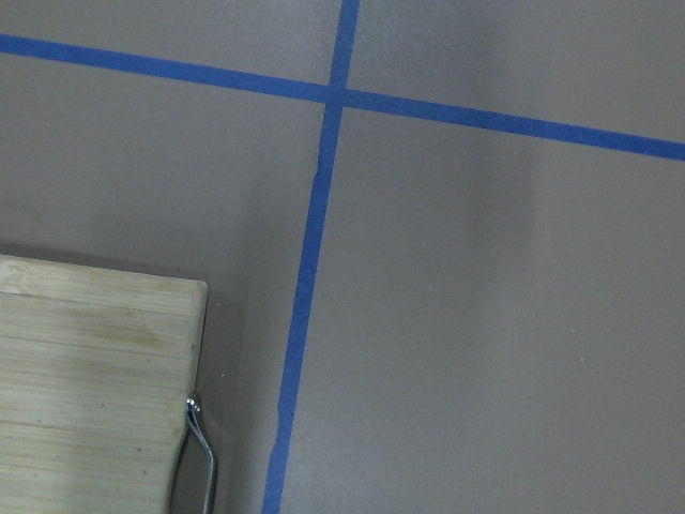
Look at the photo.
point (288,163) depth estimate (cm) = 28.8
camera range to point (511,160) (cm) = 29.4
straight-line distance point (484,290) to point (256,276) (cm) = 13.4
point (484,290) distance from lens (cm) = 29.2
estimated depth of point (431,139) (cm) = 29.2
